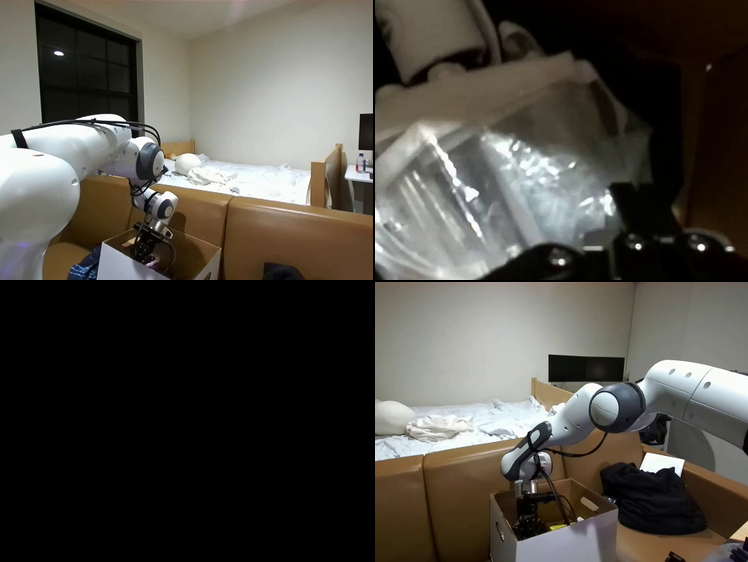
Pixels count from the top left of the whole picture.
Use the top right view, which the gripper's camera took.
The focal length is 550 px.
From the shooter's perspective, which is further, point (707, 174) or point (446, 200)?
point (707, 174)

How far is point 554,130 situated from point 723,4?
0.115m

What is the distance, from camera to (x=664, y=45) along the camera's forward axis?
305 mm

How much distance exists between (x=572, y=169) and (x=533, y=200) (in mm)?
18

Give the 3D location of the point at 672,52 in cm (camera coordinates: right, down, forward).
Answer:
(6.1, -4.8, 31.1)

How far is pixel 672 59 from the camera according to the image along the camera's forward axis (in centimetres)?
31.4

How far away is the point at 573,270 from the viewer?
0.386 feet

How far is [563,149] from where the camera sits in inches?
7.76

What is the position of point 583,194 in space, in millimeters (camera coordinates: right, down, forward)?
(8, 20, 198)

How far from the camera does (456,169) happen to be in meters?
0.196

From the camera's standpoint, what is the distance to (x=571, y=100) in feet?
0.654

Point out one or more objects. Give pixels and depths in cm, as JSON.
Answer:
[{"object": "umbrella", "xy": [497, 161], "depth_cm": 19.4}]

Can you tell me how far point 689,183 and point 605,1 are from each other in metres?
0.106

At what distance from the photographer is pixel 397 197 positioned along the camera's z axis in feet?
0.654

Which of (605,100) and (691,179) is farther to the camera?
(691,179)

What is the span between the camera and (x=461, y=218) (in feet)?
0.648

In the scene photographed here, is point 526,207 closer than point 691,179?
Yes

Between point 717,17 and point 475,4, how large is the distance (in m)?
0.120
